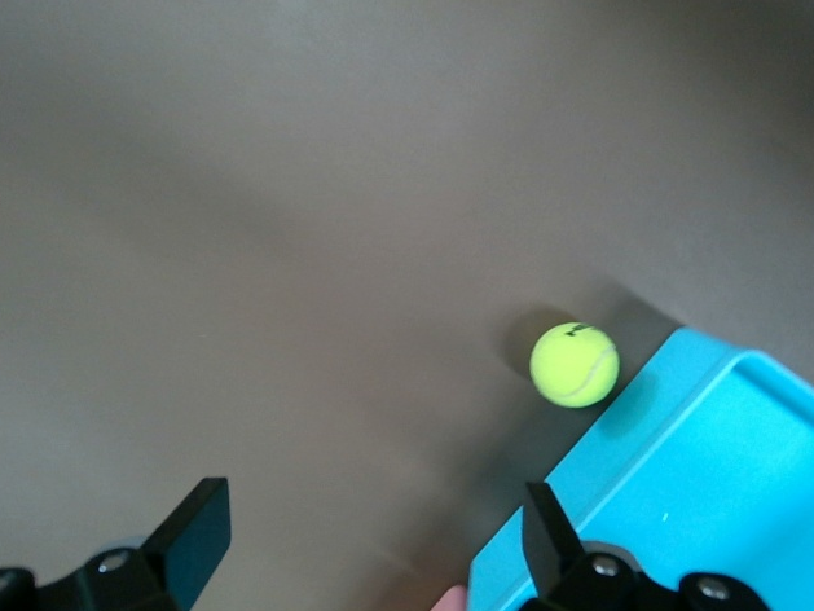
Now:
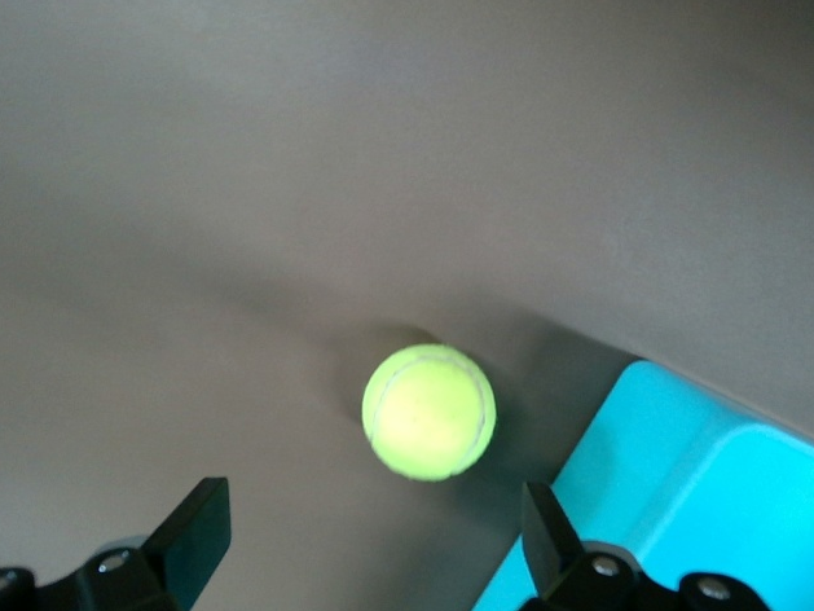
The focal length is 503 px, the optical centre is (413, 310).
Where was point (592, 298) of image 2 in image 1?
[660, 280]
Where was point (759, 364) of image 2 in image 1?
[765, 341]
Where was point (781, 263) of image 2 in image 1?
[789, 275]
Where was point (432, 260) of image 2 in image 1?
[561, 240]
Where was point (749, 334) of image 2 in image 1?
[762, 320]
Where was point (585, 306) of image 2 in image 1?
[655, 285]
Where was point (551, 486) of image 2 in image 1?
[612, 406]
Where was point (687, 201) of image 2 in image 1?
[733, 225]
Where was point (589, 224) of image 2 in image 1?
[666, 231]
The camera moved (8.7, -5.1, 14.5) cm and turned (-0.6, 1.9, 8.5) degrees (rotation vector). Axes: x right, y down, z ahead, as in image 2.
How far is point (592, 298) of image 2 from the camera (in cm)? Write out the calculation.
In image 1: (660, 280)
Lens distortion: small
Corrected for the turn = (660, 280) rotated by (0.6, -1.9, -8.5) degrees = (633, 241)
Parallax in y = 241 - 298 = -57 px
Pixels from centre = 241 - 310 = -69 px
Depth = (focal length * move down - pixels from centre * move ahead) / parallax = (503 * (-5.1) - (-69) * 14.5) / (-57) = (-2565.3 - (-1000.5)) / (-57) = -1564.8 / (-57) = 27.5 cm
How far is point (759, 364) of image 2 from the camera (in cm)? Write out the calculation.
In image 1: (765, 341)
Lens distortion: small
Corrected for the turn = (765, 341) rotated by (0.6, -1.9, -8.5) degrees = (741, 285)
Parallax in y = 285 - 364 = -79 px
Pixels from centre = 285 - 310 = -25 px
Depth = (focal length * move down - pixels from centre * move ahead) / parallax = (503 * (-5.1) - (-25) * 14.5) / (-79) = (-2565.3 - (-362.5)) / (-79) = -2202.8 / (-79) = 27.9 cm
